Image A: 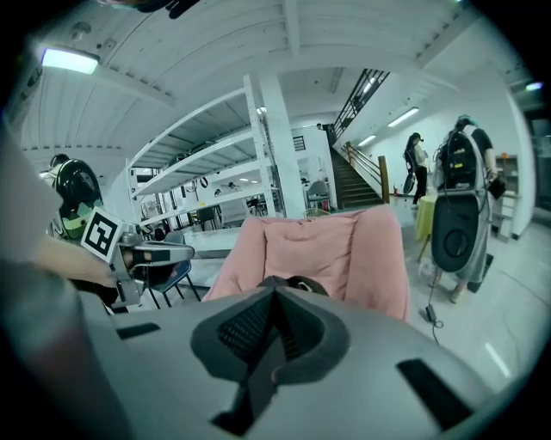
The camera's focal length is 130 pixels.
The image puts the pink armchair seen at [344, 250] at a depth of 40 centimeters.
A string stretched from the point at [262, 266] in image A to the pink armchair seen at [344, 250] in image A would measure 35 centimeters.
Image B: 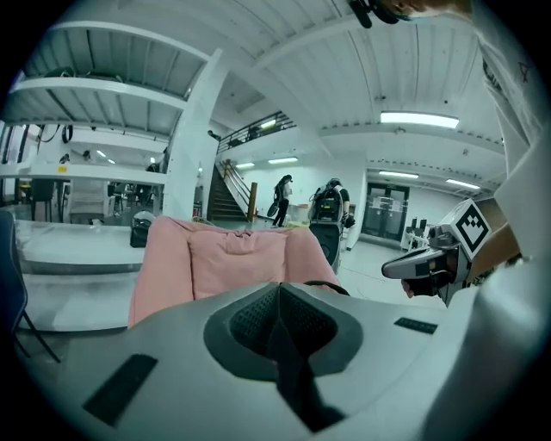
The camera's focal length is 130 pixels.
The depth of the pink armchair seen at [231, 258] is 41 centimeters.
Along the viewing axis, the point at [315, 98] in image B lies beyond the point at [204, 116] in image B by 80 centimeters.
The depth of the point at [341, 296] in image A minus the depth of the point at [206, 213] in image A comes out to -276 centimeters.
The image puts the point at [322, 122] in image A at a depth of 615 centimeters.
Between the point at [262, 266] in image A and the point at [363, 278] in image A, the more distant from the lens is the point at [262, 266] in image A.
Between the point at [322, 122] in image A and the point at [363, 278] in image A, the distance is 858 centimeters.
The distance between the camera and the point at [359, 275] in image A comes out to 32 centimeters.
